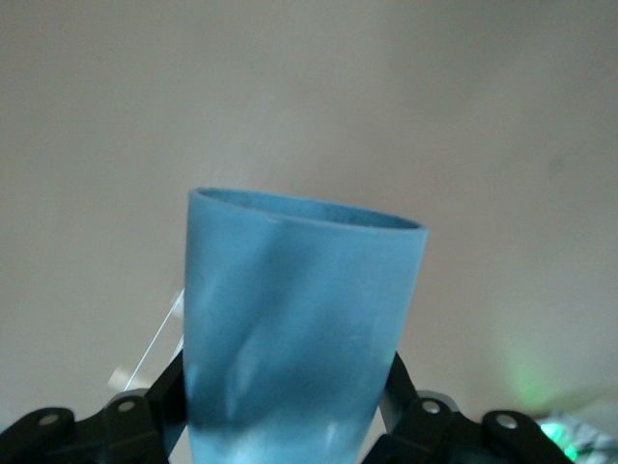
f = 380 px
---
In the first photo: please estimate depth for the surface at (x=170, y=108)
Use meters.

Approx. 0.394 m.

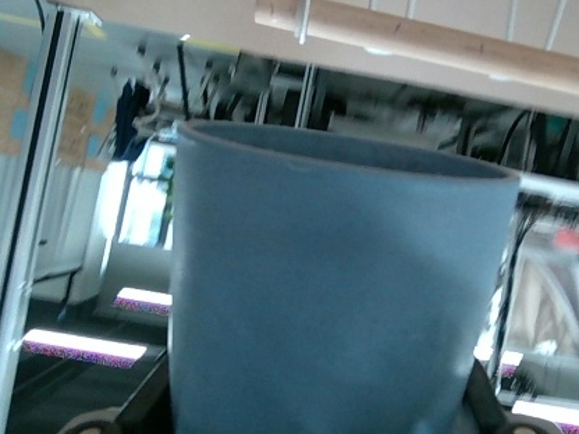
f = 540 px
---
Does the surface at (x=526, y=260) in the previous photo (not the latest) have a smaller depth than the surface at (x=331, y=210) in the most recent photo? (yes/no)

No.

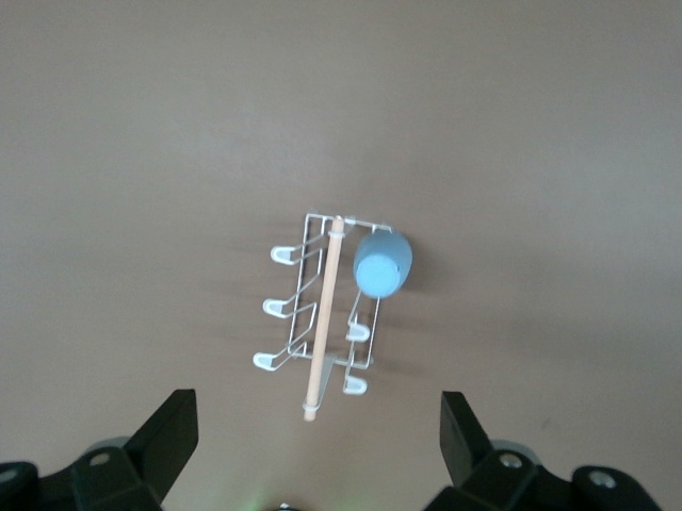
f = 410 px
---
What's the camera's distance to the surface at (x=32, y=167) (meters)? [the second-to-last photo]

Approx. 0.828 m.

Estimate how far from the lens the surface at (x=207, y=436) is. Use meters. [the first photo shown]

Approx. 0.114 m.

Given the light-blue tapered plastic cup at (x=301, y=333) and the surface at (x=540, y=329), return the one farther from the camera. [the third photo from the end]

The surface at (x=540, y=329).

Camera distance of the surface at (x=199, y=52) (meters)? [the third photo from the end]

Approx. 0.361 m.

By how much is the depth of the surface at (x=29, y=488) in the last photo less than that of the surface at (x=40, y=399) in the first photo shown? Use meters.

0.641 m.

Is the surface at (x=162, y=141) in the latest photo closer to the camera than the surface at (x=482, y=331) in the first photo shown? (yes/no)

No.

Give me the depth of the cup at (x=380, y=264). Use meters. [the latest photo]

Approx. 0.479 m.

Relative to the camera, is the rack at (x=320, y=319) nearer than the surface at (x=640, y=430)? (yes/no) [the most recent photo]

Yes.

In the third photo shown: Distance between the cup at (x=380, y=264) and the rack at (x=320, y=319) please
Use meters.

Approx. 0.096 m.

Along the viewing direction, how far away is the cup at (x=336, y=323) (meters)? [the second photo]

Approx. 0.099 m.

